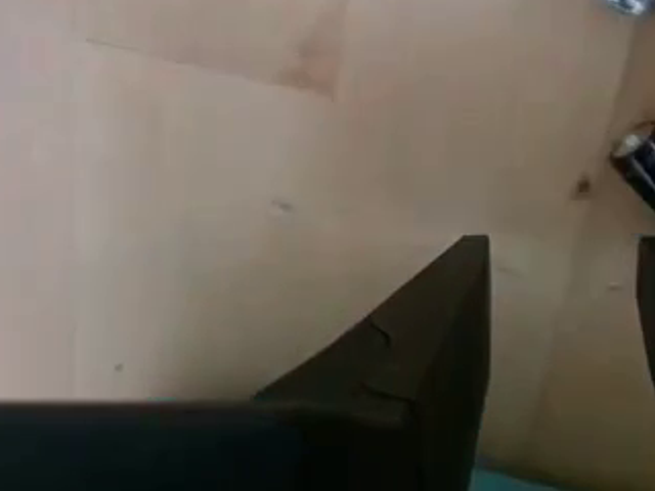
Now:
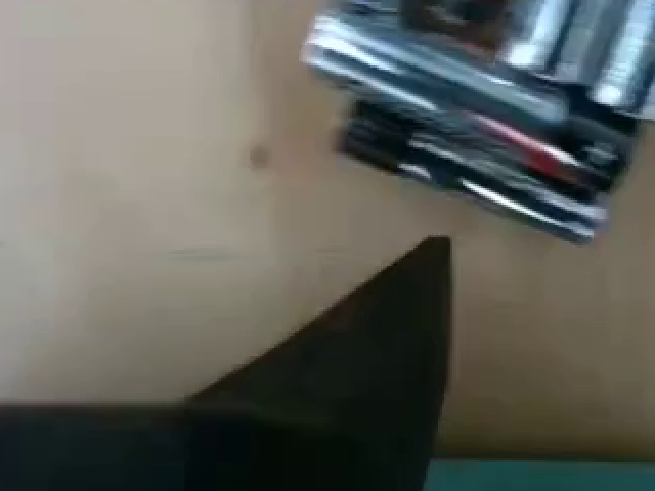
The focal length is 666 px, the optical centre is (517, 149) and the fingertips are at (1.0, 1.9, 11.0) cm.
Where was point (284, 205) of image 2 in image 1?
[586, 238]
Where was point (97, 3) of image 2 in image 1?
[495, 10]
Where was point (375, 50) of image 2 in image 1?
out of view
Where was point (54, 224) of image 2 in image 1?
[360, 204]
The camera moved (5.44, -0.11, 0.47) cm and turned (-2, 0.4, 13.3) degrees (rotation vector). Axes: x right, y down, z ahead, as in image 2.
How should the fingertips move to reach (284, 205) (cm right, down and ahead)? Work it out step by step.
Match in image 1: (586, 238)
Lens distortion: small
Corrected for the turn = (586, 238) rotated by (2, -0.4, -13.3) degrees = (597, 197)
Parallax in x = 597 - 284 = 313 px
Pixels from centre = 597 - 517 = 80 px
Depth = (focal length · move right - pixels from centre · move ahead) / parallax = (666 · 5.44 - 80 · 0.47) / 313 = (3623.04 - 37.6) / 313 = 3585.44 / 313 = 11.5 cm
Right of the camera = (x - centre x) · depth / focal length = (284 - 517) · 11.5 / 666 = -4.0 cm
Down from the camera = (y - centre y) · depth / focal length = (205 - 149) · 11.5 / 666 = 1.0 cm
From the fingertips = (right, down, depth) - fingertips = (-4.0, 1.0, 11.5) - (1.0, 1.9, 11.0) = (-5.0, -0.9, 0.5) cm
If I closed now, would that point be between the fingertips? no
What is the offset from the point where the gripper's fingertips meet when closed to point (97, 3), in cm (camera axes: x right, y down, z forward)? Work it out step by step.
Match in image 1: (495, 10)
Lens distortion: small
Corrected for the turn = (495, 10) rotated by (2, -0.4, -13.3) degrees = (456, -5)
Parallax in x = 456 - 97 = 359 px
Pixels from centre = 456 - 517 = -61 px
Depth = (focal length · move right - pixels from centre · move ahead) / parallax = (666 · 5.44 - (-61) · 0.47) / 359 = (3623.04 - (-28.67)) / 359 = 3651.71 / 359 = 10.2 cm
Right of the camera = (x - centre x) · depth / focal length = (97 - 517) · 10.2 / 666 = -6.4 cm
Down from the camera = (y - centre y) · depth / focal length = (3 - 149) · 10.2 / 666 = -2.2 cm
From the fingertips = (right, down, depth) - fingertips = (-6.4, -2.2, 10.2) - (1.0, 1.9, 11.0) = (-7.4, -4.1, -0.8) cm
If I closed now, would that point be between the fingertips? no
